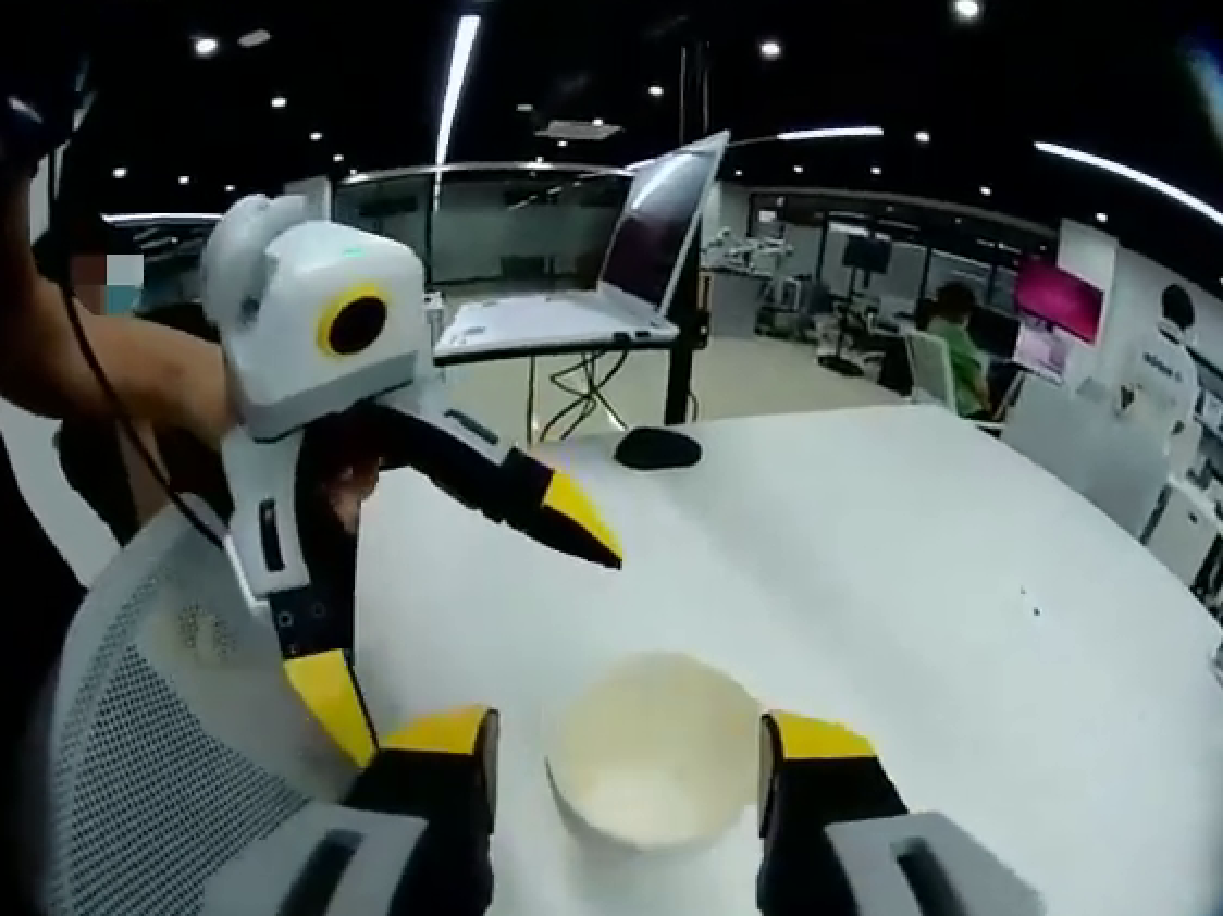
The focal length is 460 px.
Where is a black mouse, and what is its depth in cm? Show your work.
Pixel: (658, 449)
Endpoints: (616, 448), (701, 448)
Size in the image = 701 − 616 = 85 px
Physical size ≈ 10.5 cm
Depth = focal length × physical size / size in the image = 460 × 10.5 / 85 = 56.8 cm
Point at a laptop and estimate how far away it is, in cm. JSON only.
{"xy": [658, 231], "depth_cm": 51.7}
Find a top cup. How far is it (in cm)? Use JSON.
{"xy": [653, 773], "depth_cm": 11.9}
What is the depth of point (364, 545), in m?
0.39
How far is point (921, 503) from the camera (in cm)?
51.8
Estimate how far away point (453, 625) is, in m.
0.32
